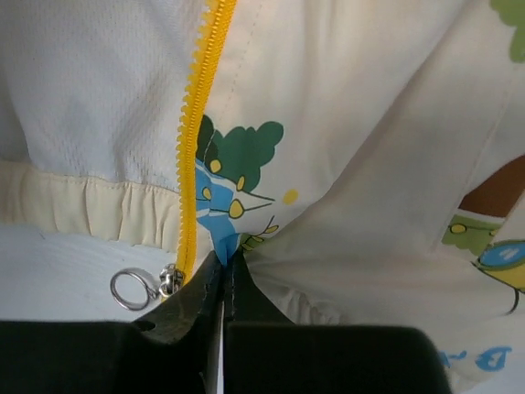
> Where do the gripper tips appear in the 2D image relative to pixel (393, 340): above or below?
In the 2D image, the gripper tips are above pixel (393, 340).
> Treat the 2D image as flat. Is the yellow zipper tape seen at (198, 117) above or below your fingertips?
The yellow zipper tape seen at (198, 117) appears above the fingertips in the 2D image.
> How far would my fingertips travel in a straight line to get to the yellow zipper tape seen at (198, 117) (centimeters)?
The fingertips are 6.0 centimeters from the yellow zipper tape seen at (198, 117).
